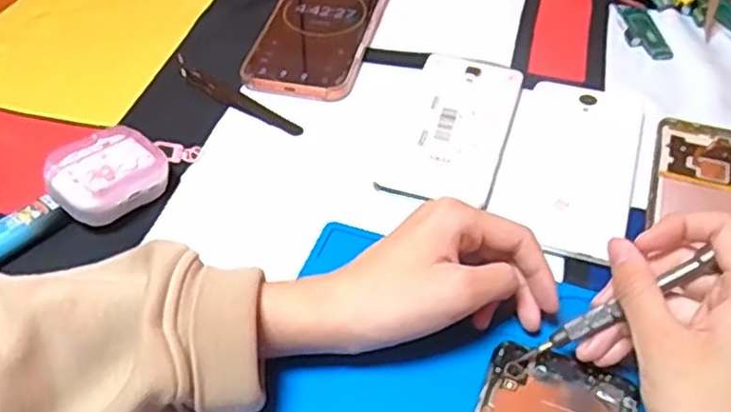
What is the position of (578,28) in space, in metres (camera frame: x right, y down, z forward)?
(0.172, -0.144, 0.562)

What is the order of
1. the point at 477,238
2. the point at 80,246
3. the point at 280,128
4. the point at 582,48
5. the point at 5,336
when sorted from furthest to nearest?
1. the point at 582,48
2. the point at 280,128
3. the point at 80,246
4. the point at 477,238
5. the point at 5,336

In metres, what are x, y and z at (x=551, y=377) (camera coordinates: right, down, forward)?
(0.091, 0.083, 0.339)

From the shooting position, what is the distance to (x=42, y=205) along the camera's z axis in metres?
0.413

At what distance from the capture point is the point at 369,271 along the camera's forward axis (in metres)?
0.328

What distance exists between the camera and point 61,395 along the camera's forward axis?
302mm

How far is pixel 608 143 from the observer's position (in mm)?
457

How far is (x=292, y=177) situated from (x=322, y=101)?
7.4cm

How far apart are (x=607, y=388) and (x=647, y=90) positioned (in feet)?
0.829

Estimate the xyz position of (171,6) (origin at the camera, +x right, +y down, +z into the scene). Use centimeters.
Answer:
(-16.5, -17.0, 59.2)

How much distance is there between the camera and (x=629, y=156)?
0.449m

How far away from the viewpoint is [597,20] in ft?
1.862

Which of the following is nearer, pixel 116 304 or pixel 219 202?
pixel 116 304

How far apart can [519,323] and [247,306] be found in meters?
0.141

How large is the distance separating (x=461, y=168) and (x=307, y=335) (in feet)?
0.558

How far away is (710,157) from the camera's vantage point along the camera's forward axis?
455 mm

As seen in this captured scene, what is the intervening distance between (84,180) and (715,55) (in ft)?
1.516

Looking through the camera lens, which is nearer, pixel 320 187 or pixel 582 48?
pixel 320 187

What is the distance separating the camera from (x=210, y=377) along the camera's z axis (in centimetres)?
30.0

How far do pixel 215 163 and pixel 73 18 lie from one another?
22.4 cm

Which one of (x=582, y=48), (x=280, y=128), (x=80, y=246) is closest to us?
(x=80, y=246)

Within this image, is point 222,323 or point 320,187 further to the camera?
point 320,187

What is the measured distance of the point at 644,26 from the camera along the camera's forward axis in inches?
21.89
